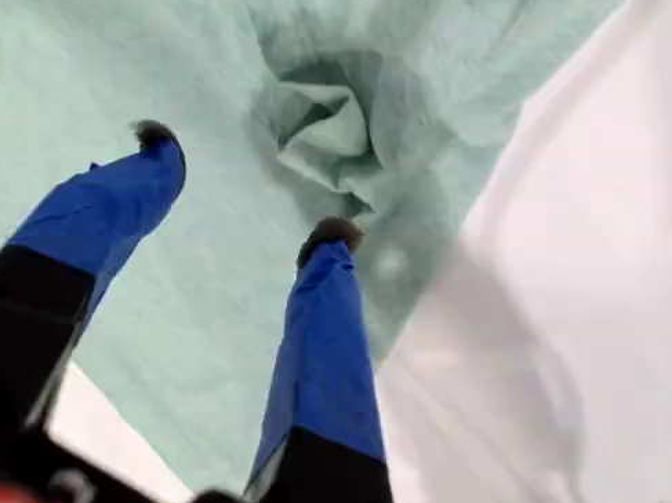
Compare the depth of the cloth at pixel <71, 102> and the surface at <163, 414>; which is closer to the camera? cloth at pixel <71, 102>
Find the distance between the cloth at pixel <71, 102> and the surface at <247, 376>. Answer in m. 0.152
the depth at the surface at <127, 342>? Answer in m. 0.342
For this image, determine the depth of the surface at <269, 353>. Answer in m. 0.314
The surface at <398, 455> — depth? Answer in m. 0.303
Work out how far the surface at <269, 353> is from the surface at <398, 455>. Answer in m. 0.074
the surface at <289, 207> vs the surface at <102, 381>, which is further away surface at <102, 381>
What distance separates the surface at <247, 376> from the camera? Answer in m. 0.325
